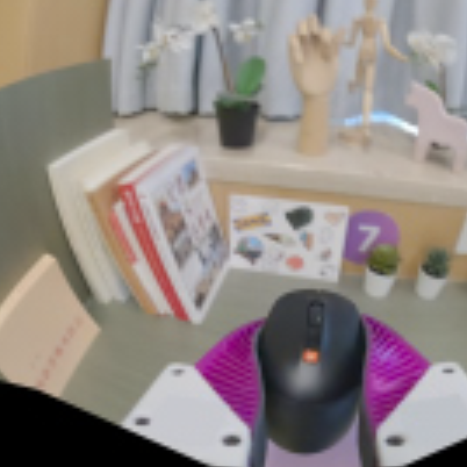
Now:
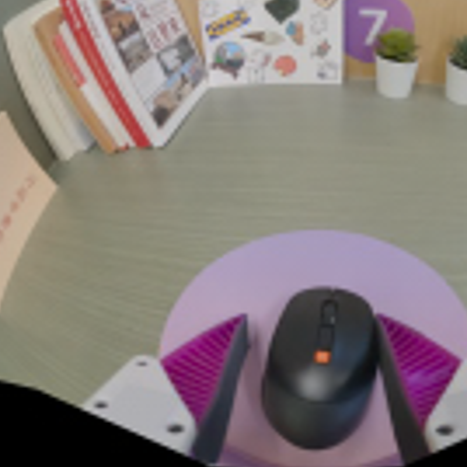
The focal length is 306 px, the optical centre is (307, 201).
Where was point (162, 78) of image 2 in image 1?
[200, 268]
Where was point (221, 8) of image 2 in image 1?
[248, 208]
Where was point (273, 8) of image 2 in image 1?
[291, 217]
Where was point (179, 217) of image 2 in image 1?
hidden
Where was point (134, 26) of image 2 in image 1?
[182, 224]
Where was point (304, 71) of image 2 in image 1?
[309, 269]
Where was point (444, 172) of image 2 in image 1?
hidden
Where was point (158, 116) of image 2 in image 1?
[197, 300]
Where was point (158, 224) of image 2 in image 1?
hidden
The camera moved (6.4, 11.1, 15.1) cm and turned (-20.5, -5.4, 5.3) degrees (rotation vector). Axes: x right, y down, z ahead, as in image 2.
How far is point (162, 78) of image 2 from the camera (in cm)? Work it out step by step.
Same point in image 1: (200, 268)
Lens distortion: too large to triangulate
Depth ≈ 34.7 cm
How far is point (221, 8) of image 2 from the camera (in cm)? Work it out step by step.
Same point in image 1: (248, 208)
Lens distortion: too large to triangulate
Depth ≈ 36.9 cm
